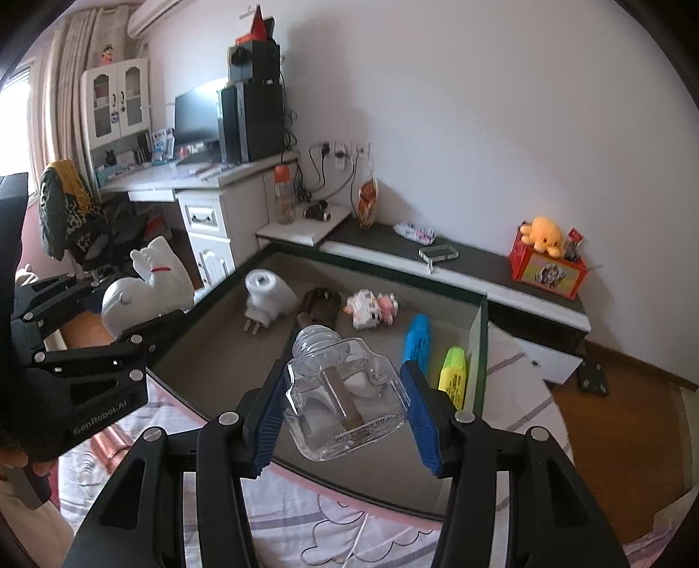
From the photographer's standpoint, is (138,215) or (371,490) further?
(138,215)

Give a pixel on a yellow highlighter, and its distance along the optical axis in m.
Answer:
(455, 372), 0.228 m

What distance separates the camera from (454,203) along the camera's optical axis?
1024 millimetres

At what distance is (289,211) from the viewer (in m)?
1.086

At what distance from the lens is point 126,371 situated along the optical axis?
3.65 inches

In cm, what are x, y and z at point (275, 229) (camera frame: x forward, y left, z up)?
(108.9, 29.3, 29.8)

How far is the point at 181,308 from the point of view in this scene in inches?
5.90

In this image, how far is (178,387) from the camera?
0.701 feet

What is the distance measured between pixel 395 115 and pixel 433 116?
0.157m

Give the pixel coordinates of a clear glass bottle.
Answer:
(345, 393)

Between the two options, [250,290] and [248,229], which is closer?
[250,290]

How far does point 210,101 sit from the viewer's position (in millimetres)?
970

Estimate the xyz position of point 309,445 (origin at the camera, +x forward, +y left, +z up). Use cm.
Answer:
(9.2, 1.3, -5.5)

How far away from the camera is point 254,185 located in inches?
37.94

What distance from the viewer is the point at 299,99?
0.980m

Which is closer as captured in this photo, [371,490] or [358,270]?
[371,490]

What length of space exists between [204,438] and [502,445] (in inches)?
3.42

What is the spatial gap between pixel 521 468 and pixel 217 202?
1.016 m

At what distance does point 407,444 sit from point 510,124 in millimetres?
1118
